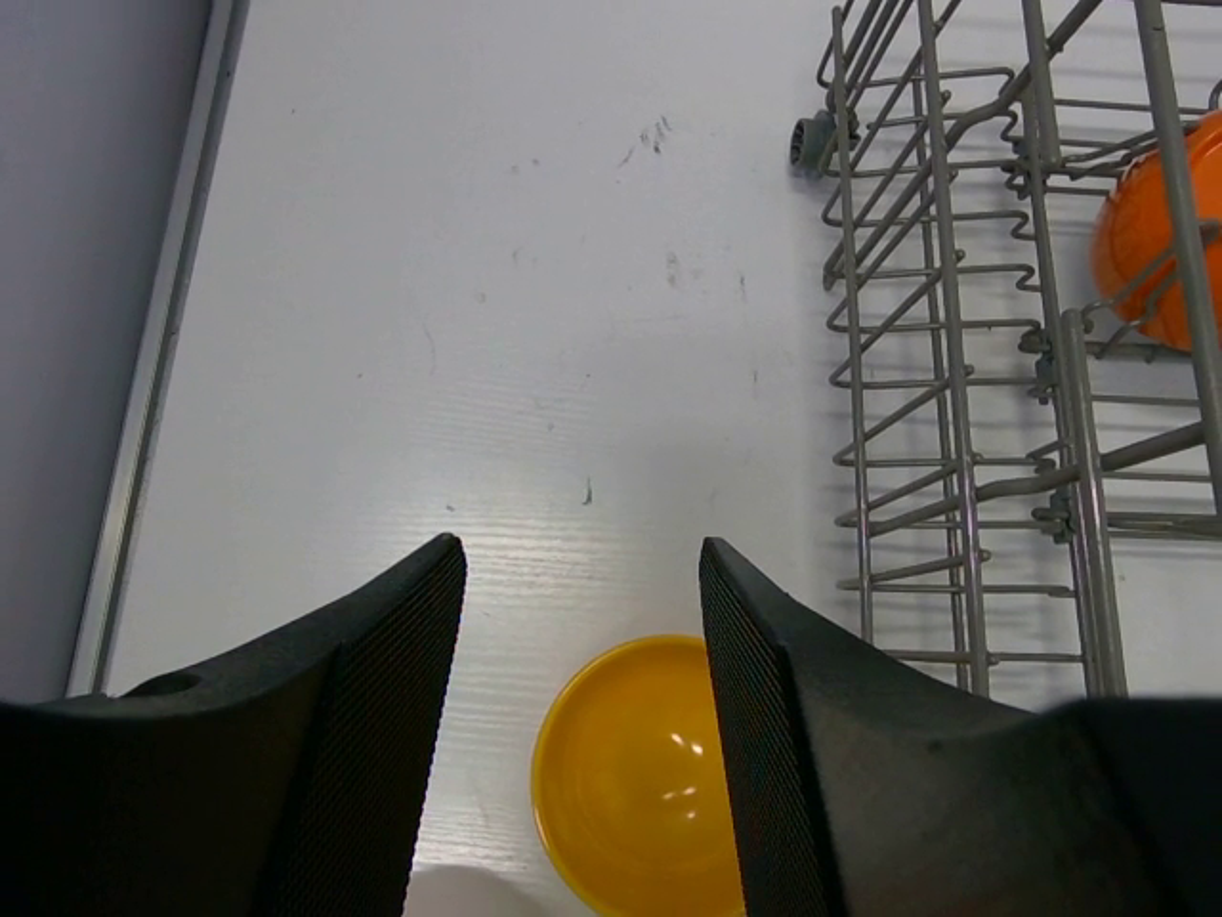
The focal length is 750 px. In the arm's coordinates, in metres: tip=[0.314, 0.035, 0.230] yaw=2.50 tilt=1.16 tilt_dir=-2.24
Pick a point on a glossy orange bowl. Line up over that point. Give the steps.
Glossy orange bowl: at (1135, 218)
Going straight down, the gripper lands at: (573, 625)
Offset right in the picture ≈ 0.255 m
Offset up in the picture ≈ 0.182 m
Picture right, in the arm's axes = (cos(yaw), sin(yaw)) = (cos(2.50), sin(2.50)) = (-0.801, 0.598)
Picture up, in the arm's axes = (-sin(yaw), cos(yaw)) = (-0.598, -0.801)
Move = offset right × picture right + offset up × picture up = 0.255 × (-0.801, 0.598) + 0.182 × (-0.598, -0.801) = (-0.313, 0.007) m
Target = tip + move = (0.314, 0.035) + (-0.313, 0.007) = (0.001, 0.042) m
Distance to move = √((-0.313)² + 0.007²) = 0.313 m
Lined up before moving (within 0.02 m)? 0.313 ≥ 0.02, so no
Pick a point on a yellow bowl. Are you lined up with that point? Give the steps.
Yellow bowl: at (631, 793)
Going straight down, the gripper lands at: (573, 625)
Offset right in the picture ≈ 0.027 m
Offset up in the picture ≈ -0.073 m
Picture right, in the arm's axes = (cos(yaw), sin(yaw)) = (cos(2.50), sin(2.50)) = (-0.801, 0.598)
Picture up, in the arm's axes = (-sin(yaw), cos(yaw)) = (-0.598, -0.801)
Move = offset right × picture right + offset up × picture up = 0.027 × (-0.801, 0.598) + (-0.073) × (-0.598, -0.801) = (0.022, 0.075) m
Target = tip + move = (0.314, 0.035) + (0.022, 0.075) = (0.336, 0.110) m
Distance to move = √(0.022² + 0.075²) = 0.078 m
Lined up (within 0.02 m)? 0.078 ≥ 0.02, so no
